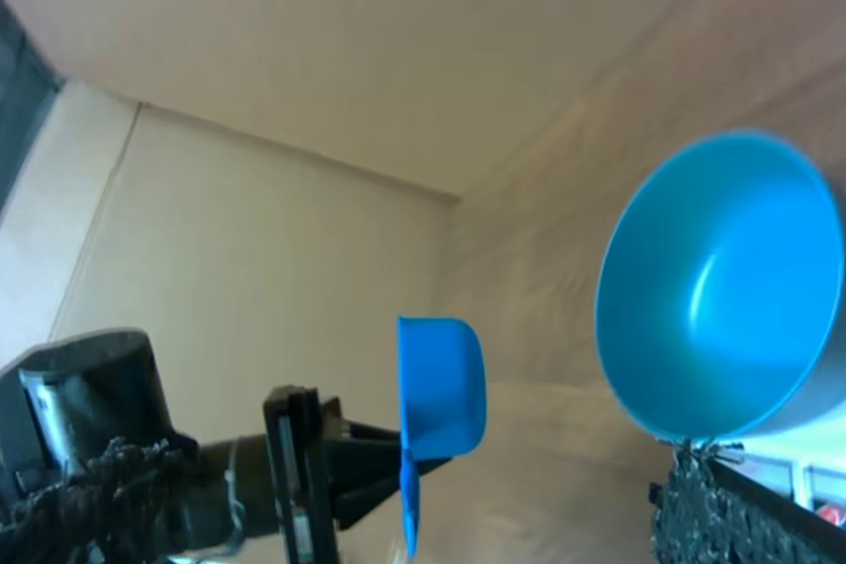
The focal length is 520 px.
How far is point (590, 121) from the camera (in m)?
0.628
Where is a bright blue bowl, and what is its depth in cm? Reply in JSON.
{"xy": [740, 238], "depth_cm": 32.9}
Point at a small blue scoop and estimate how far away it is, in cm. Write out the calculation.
Location: (443, 392)
Edges: (402, 437), (481, 437)
Apparent span = 481 − 402 = 79 px
Physical span ≈ 4.5 cm
Depth = focal length × physical span / apparent span = 520 × 4.5 / 79 = 29.6 cm
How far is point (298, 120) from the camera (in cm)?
84.9
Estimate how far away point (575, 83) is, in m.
0.653
